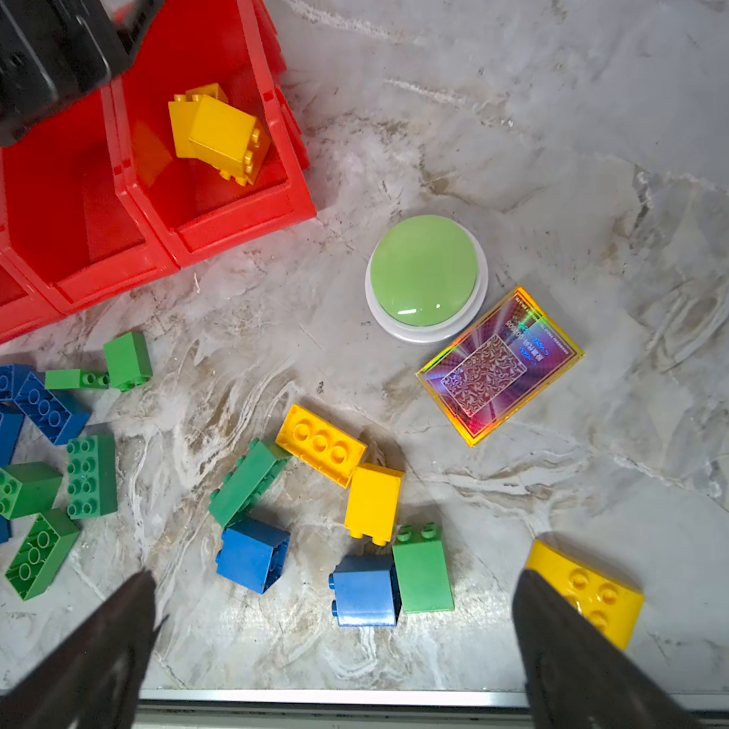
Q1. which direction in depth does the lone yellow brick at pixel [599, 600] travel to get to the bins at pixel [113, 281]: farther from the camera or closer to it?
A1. farther

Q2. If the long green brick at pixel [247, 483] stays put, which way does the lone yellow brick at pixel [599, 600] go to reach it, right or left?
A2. left

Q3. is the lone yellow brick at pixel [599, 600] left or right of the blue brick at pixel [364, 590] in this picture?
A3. right

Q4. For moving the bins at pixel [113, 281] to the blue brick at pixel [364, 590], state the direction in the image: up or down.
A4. down

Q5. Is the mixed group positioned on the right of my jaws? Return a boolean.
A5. true

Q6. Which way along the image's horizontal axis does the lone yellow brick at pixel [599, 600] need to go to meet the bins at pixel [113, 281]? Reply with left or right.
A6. left

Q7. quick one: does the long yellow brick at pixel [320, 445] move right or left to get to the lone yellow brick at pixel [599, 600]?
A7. right

